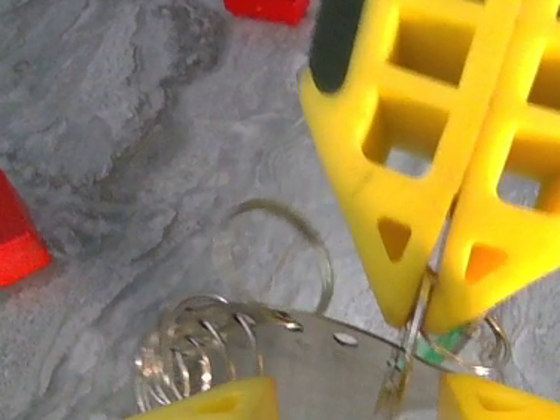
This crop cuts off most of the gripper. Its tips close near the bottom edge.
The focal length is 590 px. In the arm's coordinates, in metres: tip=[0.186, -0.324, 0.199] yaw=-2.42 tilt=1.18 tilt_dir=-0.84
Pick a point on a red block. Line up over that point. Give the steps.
Red block: pixel (6, 246)
Going straight down, the gripper lands: below the picture
Offset right in the picture ≈ -0.188 m
Offset up in the picture ≈ 0.144 m
Picture right, in the arm's axes = (cos(yaw), sin(yaw)) = (cos(-2.42), sin(-2.42)) = (-0.751, -0.661)
Picture up, in the arm's axes = (-sin(yaw), cos(yaw)) = (0.661, -0.751)
Move = offset right · picture right + offset up · picture up = -0.188 · (-0.751, -0.661) + 0.144 · (0.661, -0.751) = (0.236, 0.016) m
Goal = tip + move = (0.186, -0.324) + (0.236, 0.016) = (0.422, -0.308) m
Distance to move = √(0.236² + 0.016²) = 0.237 m
Lined up to begin with (within 0.02 m)? 0.237 ≥ 0.02, so no
